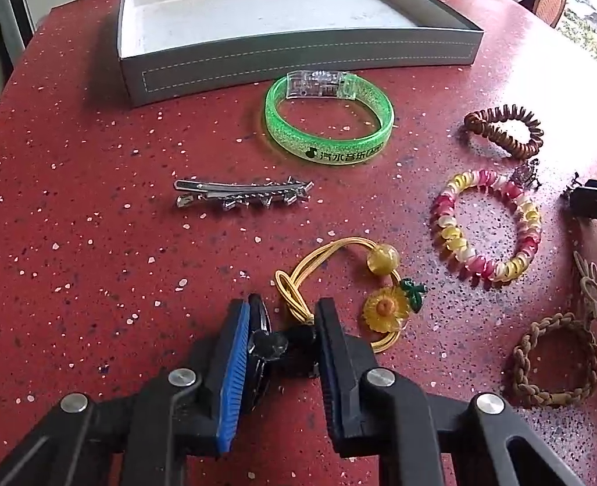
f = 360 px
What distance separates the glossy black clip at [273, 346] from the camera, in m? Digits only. 0.110
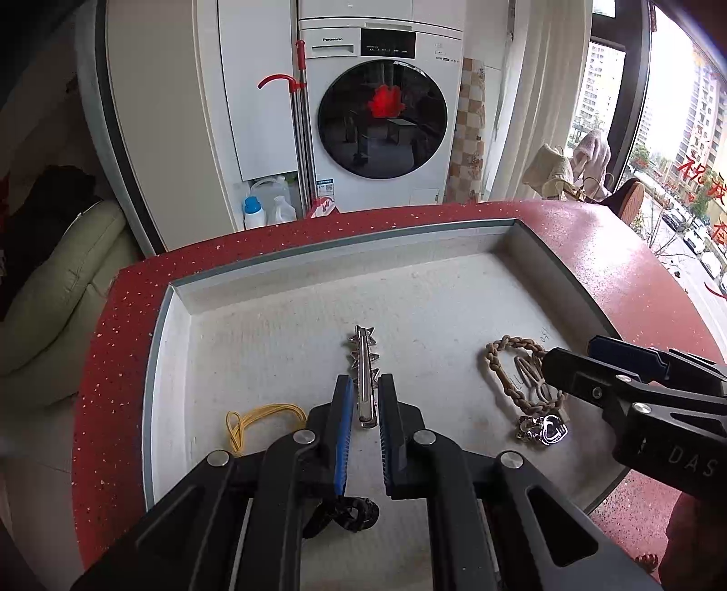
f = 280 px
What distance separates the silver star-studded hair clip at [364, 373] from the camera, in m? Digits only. 0.152
